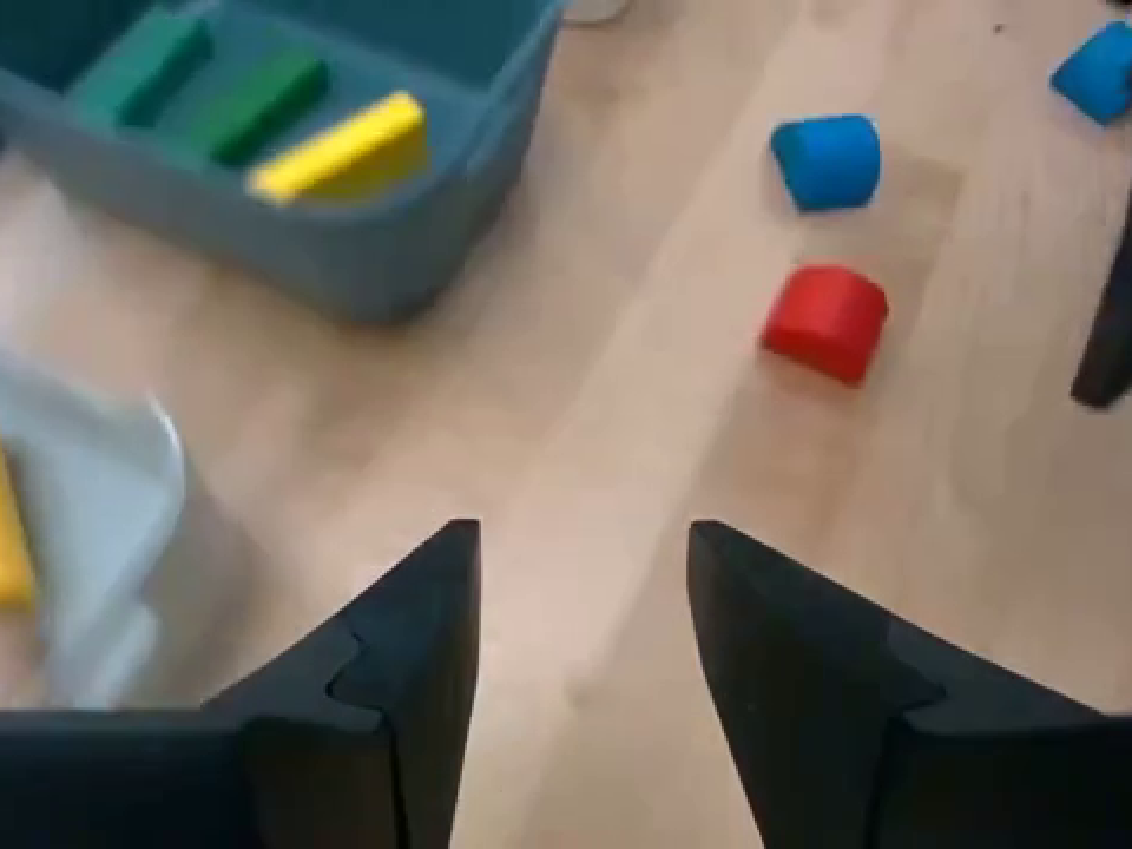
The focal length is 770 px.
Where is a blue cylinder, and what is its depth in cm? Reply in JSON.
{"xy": [824, 149], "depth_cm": 28.7}
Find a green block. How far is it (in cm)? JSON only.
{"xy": [149, 62], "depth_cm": 30.6}
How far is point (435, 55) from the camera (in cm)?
30.6
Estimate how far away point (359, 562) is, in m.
0.24
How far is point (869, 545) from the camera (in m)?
0.25
